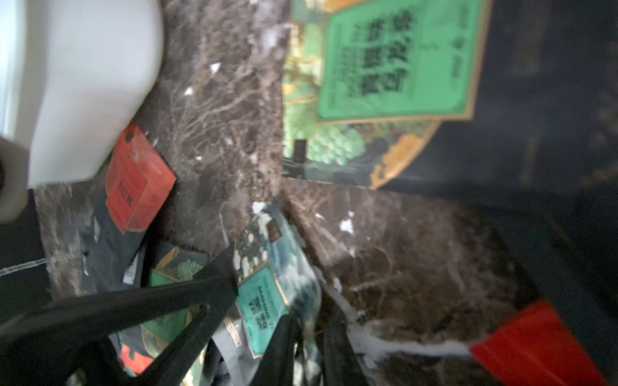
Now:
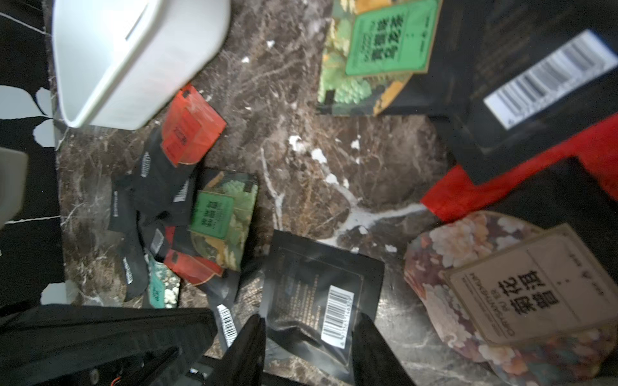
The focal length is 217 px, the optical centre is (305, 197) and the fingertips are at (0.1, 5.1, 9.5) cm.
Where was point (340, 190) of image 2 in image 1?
[330, 294]
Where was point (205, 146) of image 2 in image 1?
[154, 207]
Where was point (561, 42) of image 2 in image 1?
out of view
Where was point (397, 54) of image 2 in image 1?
[408, 84]
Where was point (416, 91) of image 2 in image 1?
[451, 155]
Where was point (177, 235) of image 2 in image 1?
[130, 327]
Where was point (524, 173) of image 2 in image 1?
out of view
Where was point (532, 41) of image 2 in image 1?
out of view
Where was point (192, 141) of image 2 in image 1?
[138, 201]
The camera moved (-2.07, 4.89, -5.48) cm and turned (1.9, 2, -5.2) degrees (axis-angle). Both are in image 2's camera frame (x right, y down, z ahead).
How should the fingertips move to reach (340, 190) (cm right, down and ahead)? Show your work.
Same point in image 1: (330, 294)
Lens distortion: small
Corrected for the turn = (330, 294) rotated by (-1.9, -2, 5.2) degrees = (313, 304)
Parallax in y = 304 - 190 = 114 px
Pixels from centre = 304 - 197 = 107 px
Depth = (focal length · move down - pixels from centre · move ahead) / parallax = (217 · 4.89 - 107 · (-5.48)) / 114 = (1061.13 - (-586.36)) / 114 = 1647.49 / 114 = 14.5 cm
Right of the camera = (x - centre x) · depth / focal length = (340 - 305) · 14.5 / 217 = 2.3 cm
Down from the camera = (y - centre y) · depth / focal length = (190 - 197) · 14.5 / 217 = -0.5 cm
From the fingertips = (right, down, depth) - fingertips = (2.3, -0.5, 14.5) - (0.1, 5.1, 9.5) = (2.2, -5.6, 5.0) cm
Between the fingers? no
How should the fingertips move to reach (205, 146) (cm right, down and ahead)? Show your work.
Same point in image 1: (154, 207)
Lens distortion: small
Corrected for the turn = (154, 207) rotated by (-1.9, -2, 5.2) degrees = (142, 200)
Parallax in x = 142 - 205 = -63 px
Pixels from centre = 142 - 305 = -163 px
Depth = (focal length · move right - pixels from centre · move ahead) / parallax = (217 · (-2.07) - (-163) · (-5.48)) / (-63) = (-449.19 - 893.24) / (-63) = -1342.43 / (-63) = 21.3 cm
Right of the camera ≈ -9.8 cm
Down from the camera ≈ -4.7 cm
From the fingertips = (right, down, depth) - fingertips = (-9.8, -4.7, 21.3) - (0.1, 5.1, 9.5) = (-9.9, -9.8, 11.8) cm
Between the fingers? no
